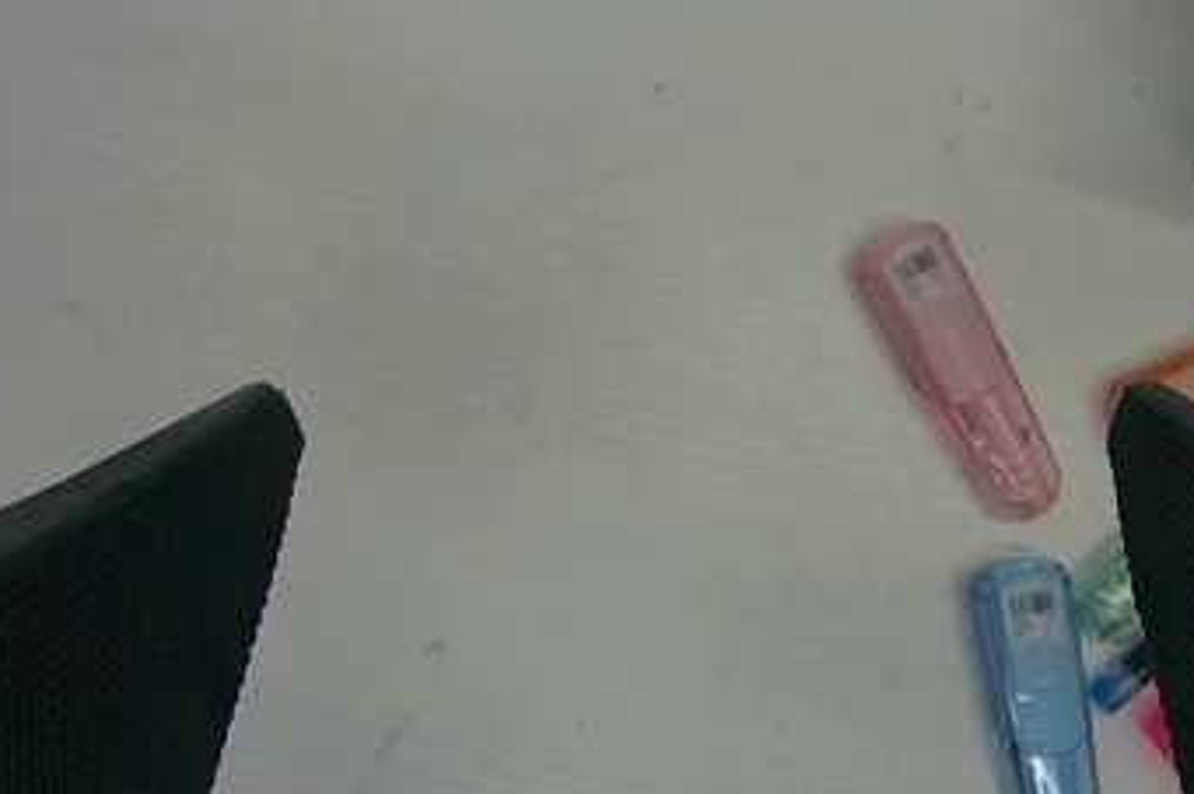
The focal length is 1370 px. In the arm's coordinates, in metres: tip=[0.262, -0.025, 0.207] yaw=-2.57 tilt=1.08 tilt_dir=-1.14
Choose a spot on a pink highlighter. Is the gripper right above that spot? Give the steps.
Pink highlighter: pixel (915, 281)
Spot straight below the gripper: (508, 525)
Error right in the image ≈ 0.103 m
Error up in the image ≈ 0.064 m
Image right, in the arm's axes = (cos(yaw), sin(yaw)) = (cos(-2.57), sin(-2.57)) = (-0.841, -0.541)
Image up, in the arm's axes = (-sin(yaw), cos(yaw)) = (0.541, -0.841)
Move = error right * image right + error up * image up = 0.103 * (-0.841, -0.541) + 0.064 * (0.541, -0.841) = (-0.052, -0.110) m
Target = tip + move = (0.262, -0.025) + (-0.052, -0.110) = (0.210, -0.135) m
Distance to move = sqrt((-0.052)^2 + (-0.110)^2) = 0.122 m
Lined up (within 0.02 m)? 0.122 >= 0.02, so no
